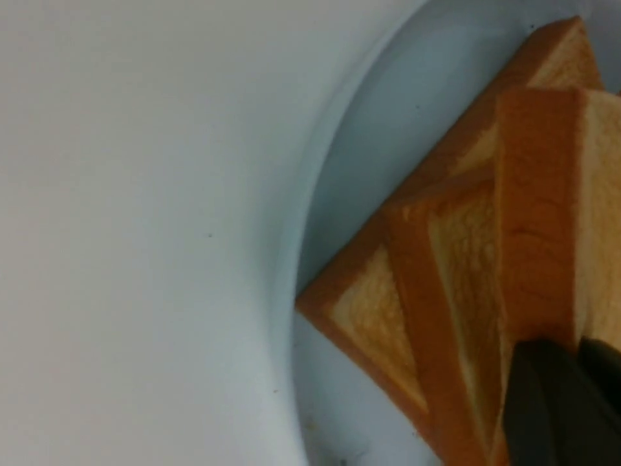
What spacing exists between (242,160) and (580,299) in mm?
79

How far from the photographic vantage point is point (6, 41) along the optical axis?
4.34 inches

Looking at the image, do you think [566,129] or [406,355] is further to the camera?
[406,355]

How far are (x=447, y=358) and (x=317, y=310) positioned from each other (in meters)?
0.03

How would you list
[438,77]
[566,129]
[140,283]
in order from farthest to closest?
1. [438,77]
2. [140,283]
3. [566,129]

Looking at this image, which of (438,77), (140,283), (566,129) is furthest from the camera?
(438,77)

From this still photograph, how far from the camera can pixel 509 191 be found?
0.370 ft

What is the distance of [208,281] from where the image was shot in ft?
0.45

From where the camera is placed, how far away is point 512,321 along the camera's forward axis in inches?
4.49

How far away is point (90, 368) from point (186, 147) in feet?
0.17

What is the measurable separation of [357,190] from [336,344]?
40 millimetres

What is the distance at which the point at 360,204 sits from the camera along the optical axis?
154mm

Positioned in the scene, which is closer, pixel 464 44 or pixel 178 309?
pixel 178 309

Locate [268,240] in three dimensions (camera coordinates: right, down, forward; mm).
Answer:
(-10, 2, 144)

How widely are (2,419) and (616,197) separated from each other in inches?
5.12

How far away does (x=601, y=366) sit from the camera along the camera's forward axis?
102 millimetres

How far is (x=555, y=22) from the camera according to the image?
0.18 meters

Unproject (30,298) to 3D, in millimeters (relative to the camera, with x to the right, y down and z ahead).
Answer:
(-54, 13, 116)

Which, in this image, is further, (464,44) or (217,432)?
(464,44)

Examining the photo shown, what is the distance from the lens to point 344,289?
0.14 m

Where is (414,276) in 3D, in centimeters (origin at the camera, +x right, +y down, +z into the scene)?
(2.4, 1.0, 13.6)

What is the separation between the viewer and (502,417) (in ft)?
0.39
